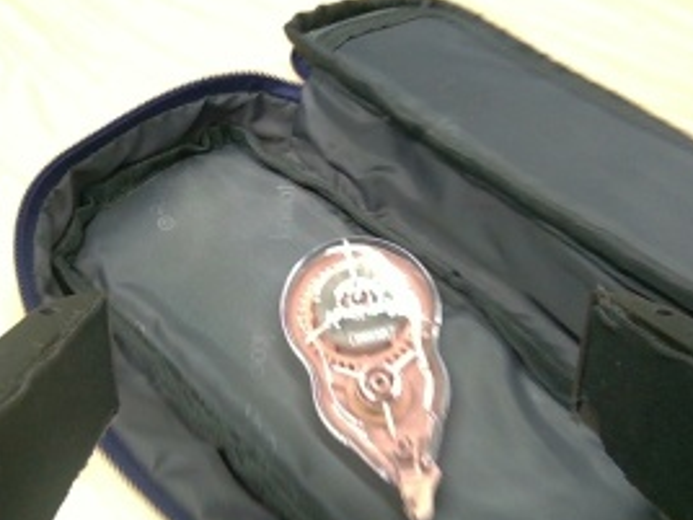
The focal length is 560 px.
Prompt: How wide does the correction tape measure? Roughly is fine. Write numbers in words.
Response: Five centimetres.

Prompt: Length of the correction tape (longest side)? Roughly is fine. Write numbers in words.
Response: Nine centimetres.

Prompt: How far does the zip at (239, 81) lie from the point of view of this shot? Roughly is fine. Write numbers in words.
Response: Twenty-two centimetres.

Prompt: what is distance between the zip at (239, 81) and the correction tape at (360, 309)
Roughly is fine. Write numbers in words.
Response: Ten centimetres.

